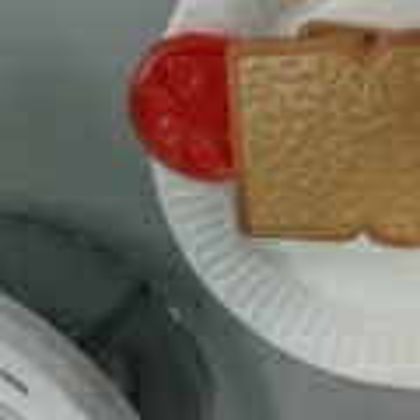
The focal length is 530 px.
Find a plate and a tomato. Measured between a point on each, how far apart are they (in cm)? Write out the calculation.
Plate: pixel (351, 309), depth ≈ 26.6 cm
Tomato: pixel (180, 92), depth ≈ 23.1 cm
Gap across the image ≈ 13.0 cm
Depth gap = 26.6 − 23.1 = 3.5 cm
Distance = √(gap across the image² + depth gap²) = √(13.0² + 3.5²) = 13.5 cm
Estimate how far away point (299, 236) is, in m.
0.23
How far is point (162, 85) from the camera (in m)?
0.23
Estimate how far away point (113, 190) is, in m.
0.29
